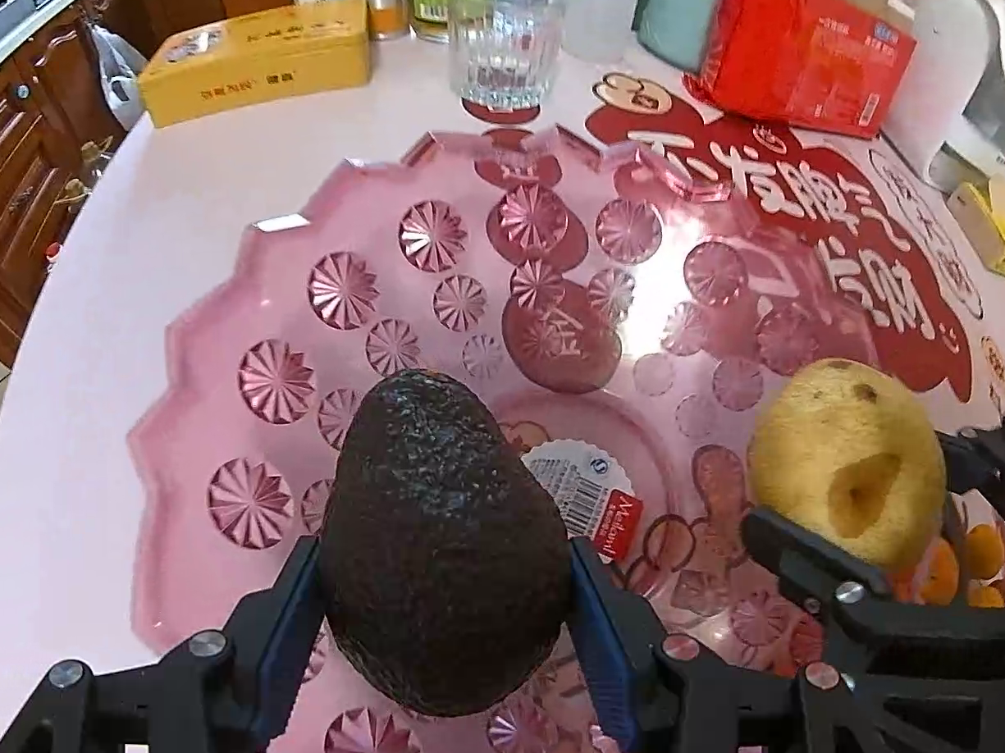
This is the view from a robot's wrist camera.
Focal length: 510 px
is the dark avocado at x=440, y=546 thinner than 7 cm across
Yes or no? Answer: Yes
